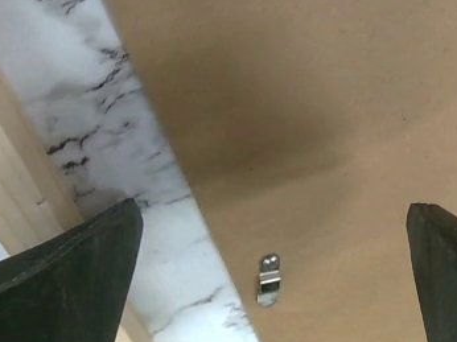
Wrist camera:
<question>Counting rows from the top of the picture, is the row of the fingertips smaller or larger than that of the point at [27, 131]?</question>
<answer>Larger</answer>
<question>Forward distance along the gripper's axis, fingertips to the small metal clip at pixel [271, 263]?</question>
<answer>0.7 cm</answer>
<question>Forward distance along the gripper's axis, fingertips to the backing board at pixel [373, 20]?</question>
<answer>4.4 cm</answer>
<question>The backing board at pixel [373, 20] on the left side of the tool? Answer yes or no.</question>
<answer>No</answer>
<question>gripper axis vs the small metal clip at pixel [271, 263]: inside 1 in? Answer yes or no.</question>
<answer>No</answer>
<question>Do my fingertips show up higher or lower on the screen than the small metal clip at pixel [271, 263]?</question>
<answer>Higher</answer>
